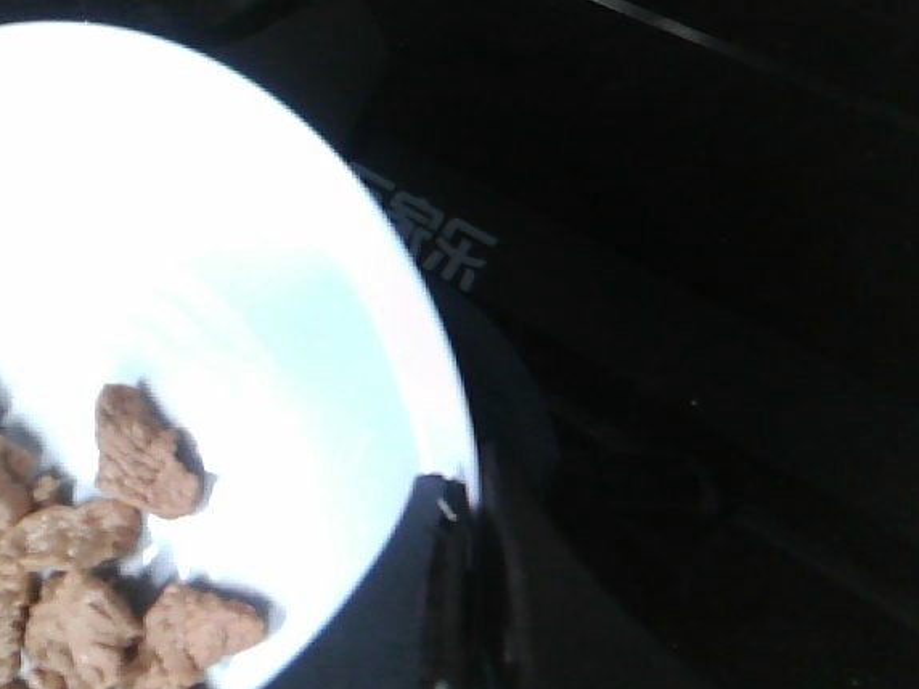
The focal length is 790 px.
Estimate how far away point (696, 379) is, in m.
0.171
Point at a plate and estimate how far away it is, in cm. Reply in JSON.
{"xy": [159, 230], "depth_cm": 14.2}
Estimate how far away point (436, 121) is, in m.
0.194
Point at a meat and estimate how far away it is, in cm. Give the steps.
Pixel: (142, 474)
Edge pixels: (149, 407), (149, 511)
Size in pixels = 511 - 407 = 104 px
Real size ~ 1.9 cm
Depth = focal length * real size / size in pixels = 790 * 1.9 / 104 = 14.4 cm
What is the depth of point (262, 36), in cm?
21.2
